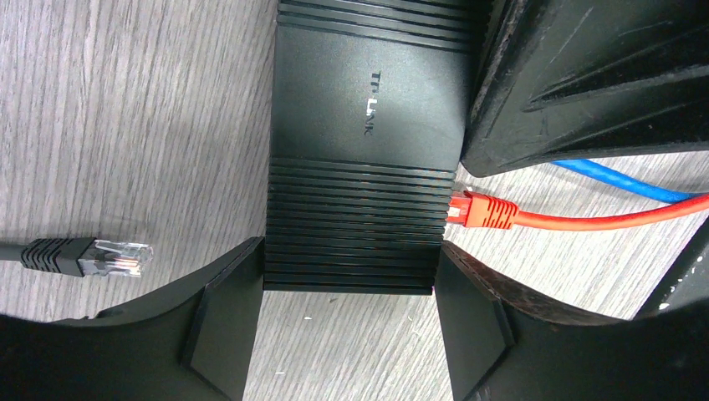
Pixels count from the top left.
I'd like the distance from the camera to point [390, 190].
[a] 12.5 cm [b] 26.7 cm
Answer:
a
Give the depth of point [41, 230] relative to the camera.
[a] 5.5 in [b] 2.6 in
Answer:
a
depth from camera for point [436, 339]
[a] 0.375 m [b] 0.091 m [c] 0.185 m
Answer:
c
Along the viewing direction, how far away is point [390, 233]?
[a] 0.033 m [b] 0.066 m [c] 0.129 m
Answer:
c
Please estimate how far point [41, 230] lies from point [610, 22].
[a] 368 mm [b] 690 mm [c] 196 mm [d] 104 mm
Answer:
c
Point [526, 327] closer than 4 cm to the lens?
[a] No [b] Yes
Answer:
a
